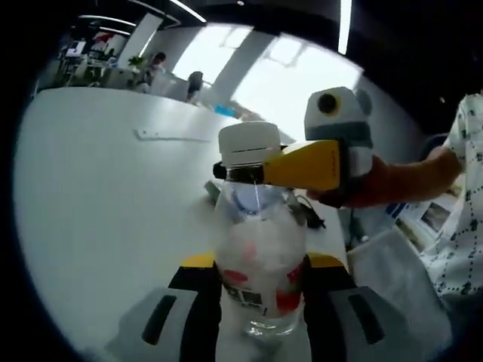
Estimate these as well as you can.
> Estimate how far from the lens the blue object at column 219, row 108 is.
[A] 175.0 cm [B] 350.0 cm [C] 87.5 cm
[A]
